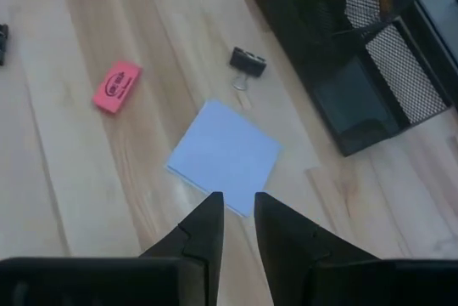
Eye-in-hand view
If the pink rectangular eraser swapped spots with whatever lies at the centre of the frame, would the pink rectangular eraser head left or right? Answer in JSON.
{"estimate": "right"}
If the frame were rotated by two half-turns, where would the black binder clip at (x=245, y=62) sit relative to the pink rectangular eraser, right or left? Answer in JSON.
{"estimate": "right"}
